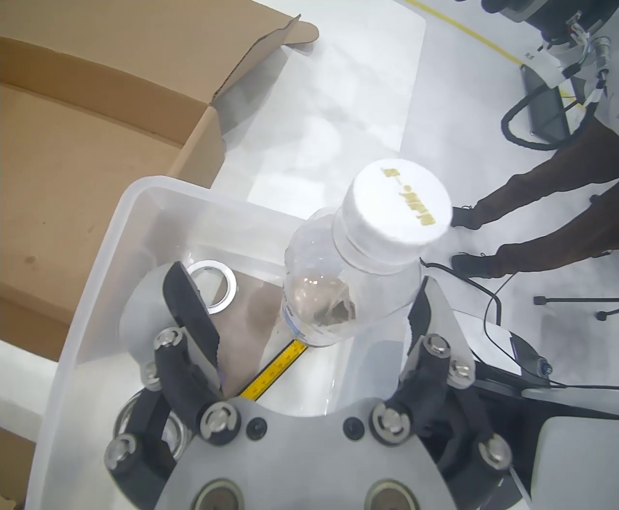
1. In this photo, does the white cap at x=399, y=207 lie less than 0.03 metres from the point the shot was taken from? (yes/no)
no
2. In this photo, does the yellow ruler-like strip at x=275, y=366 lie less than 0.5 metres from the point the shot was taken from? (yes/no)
yes
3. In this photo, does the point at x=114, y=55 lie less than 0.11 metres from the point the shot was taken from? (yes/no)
no
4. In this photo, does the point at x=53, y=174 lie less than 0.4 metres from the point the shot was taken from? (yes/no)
yes
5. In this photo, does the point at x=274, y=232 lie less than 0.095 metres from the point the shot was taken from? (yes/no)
no
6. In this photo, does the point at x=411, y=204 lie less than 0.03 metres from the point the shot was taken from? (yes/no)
no
